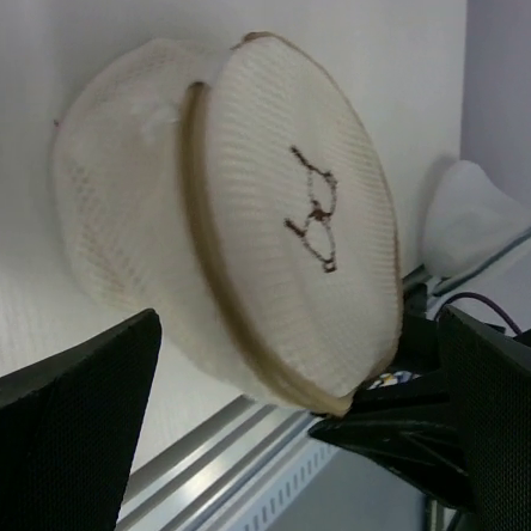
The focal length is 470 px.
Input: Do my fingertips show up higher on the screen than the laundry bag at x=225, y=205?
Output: No.
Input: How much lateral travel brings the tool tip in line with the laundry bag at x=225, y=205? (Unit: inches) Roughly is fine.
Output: Estimate: 1 inch left.
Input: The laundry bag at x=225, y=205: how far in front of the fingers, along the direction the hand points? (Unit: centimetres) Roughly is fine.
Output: Around 3 centimetres to go.
